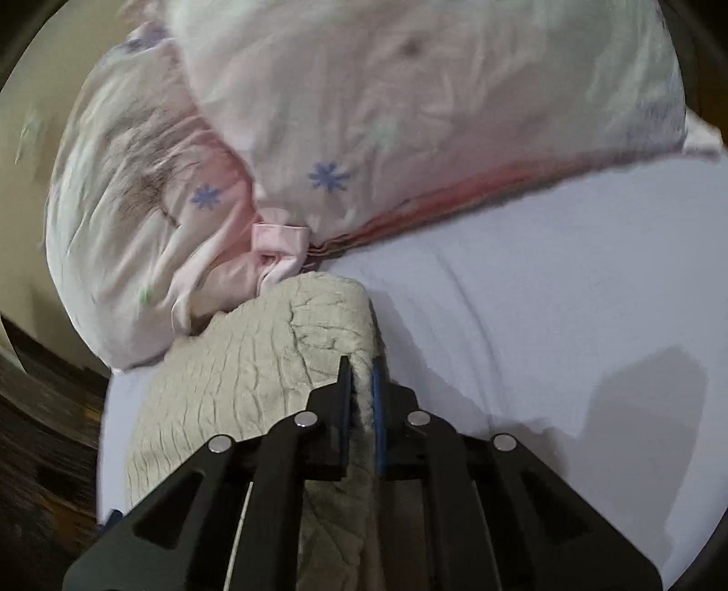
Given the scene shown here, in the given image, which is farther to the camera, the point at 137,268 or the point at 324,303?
the point at 137,268

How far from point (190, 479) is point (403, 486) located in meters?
0.101

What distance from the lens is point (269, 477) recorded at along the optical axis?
56mm

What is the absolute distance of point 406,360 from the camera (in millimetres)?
170

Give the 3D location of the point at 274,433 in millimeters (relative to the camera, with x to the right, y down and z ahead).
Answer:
(-22, 28, 70)

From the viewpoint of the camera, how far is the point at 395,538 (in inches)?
4.64

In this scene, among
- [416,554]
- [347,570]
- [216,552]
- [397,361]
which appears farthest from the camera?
[397,361]

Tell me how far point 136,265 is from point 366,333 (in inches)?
9.52

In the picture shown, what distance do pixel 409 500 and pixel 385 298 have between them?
11.8 cm

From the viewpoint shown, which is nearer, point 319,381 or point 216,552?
point 216,552

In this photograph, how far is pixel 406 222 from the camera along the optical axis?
222mm

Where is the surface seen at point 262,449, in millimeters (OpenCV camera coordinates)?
(-23, 30, 64)

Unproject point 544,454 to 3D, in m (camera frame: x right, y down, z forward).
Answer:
(0.077, 0.060, 0.115)

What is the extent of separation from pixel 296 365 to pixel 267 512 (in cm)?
7.1

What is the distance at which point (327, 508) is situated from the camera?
80 millimetres

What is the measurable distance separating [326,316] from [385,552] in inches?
4.29

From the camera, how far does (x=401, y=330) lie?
18.2 cm

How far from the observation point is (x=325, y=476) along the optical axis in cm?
6.7

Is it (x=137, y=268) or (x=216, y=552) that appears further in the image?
(x=137, y=268)

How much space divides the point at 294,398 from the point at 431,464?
61 millimetres

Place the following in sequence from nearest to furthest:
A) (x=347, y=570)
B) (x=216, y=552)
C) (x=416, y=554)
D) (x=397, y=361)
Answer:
(x=216, y=552) → (x=347, y=570) → (x=416, y=554) → (x=397, y=361)

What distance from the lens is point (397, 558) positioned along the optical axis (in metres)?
0.112

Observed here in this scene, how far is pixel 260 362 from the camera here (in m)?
0.125
